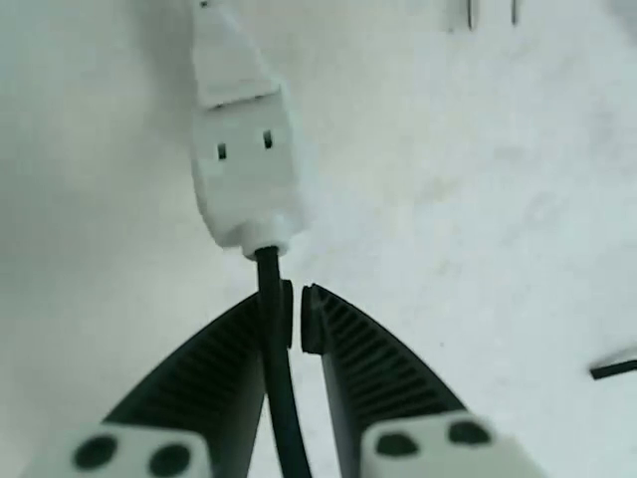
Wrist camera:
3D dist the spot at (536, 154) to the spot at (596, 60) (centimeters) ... 3.4
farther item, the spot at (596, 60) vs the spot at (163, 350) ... spot at (163, 350)
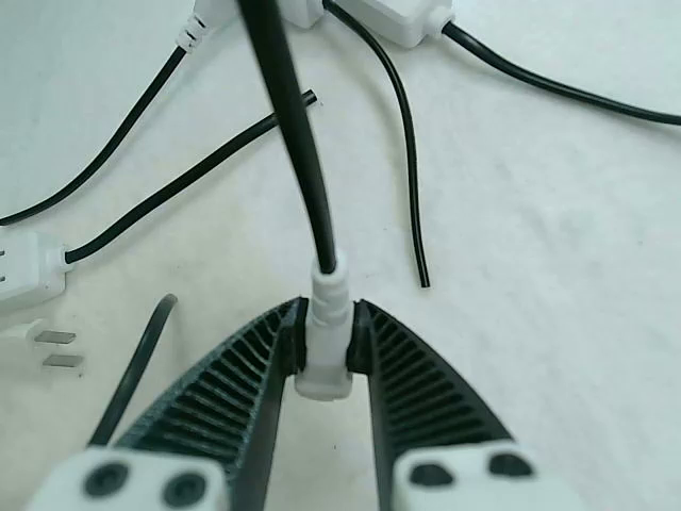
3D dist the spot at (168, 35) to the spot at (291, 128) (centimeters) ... 20.4
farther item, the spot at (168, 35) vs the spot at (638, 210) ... spot at (168, 35)
